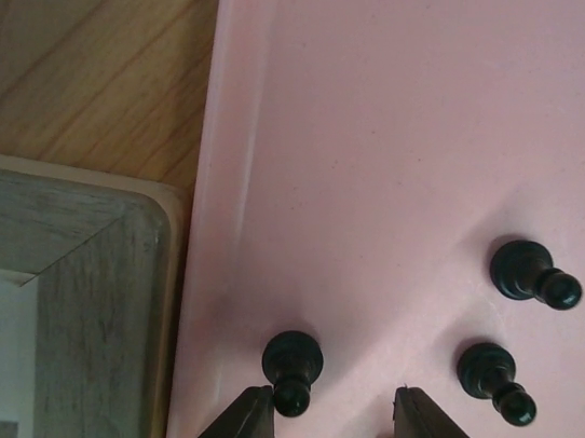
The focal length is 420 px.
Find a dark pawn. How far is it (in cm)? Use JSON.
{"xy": [486, 369], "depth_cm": 11.1}
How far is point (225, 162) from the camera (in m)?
0.093
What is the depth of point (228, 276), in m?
0.105
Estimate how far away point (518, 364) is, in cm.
11.8
